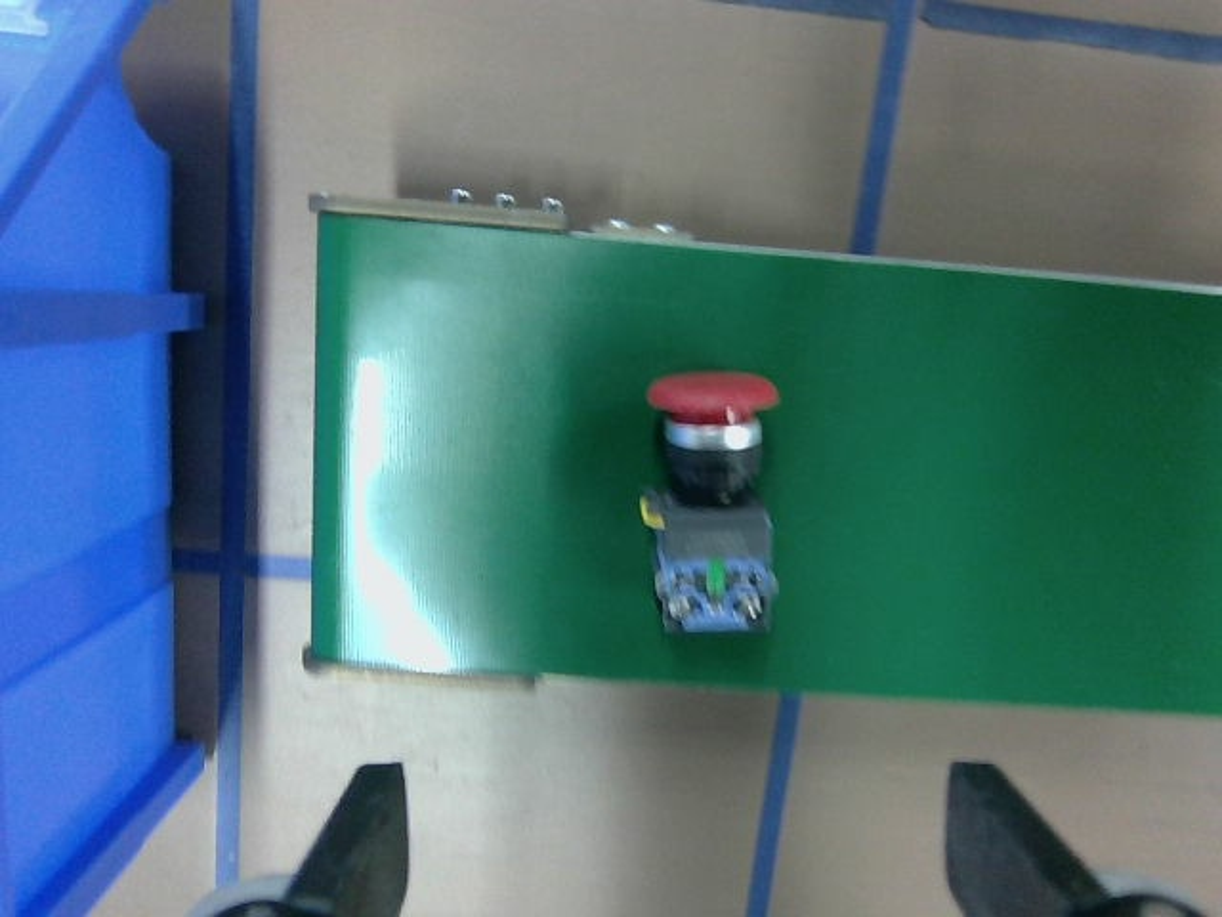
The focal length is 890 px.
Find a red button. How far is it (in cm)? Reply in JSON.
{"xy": [722, 400], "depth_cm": 27.9}
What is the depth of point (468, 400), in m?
0.29
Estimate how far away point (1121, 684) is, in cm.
31.1
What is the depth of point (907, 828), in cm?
40.0
